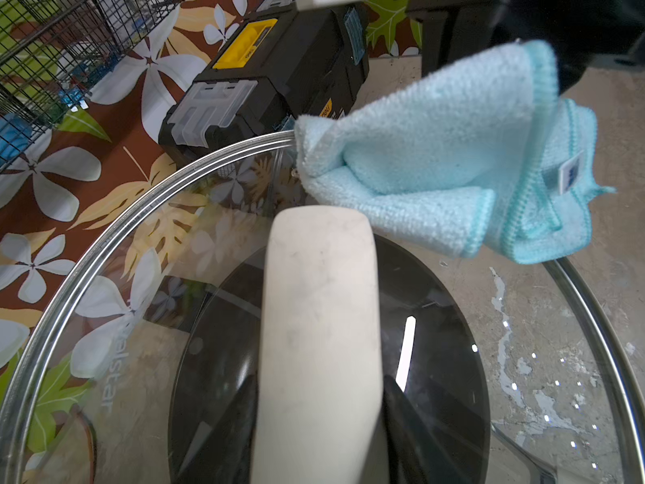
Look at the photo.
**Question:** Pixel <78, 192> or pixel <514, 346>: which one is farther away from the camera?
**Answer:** pixel <78, 192>

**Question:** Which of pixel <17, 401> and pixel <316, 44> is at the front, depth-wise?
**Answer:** pixel <17, 401>

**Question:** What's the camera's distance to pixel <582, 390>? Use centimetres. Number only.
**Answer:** 26.4

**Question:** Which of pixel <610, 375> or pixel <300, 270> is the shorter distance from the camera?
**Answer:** pixel <300, 270>

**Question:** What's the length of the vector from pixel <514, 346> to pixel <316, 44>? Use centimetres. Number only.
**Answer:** 46.1

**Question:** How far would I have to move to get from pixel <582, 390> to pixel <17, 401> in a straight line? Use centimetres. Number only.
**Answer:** 42.4

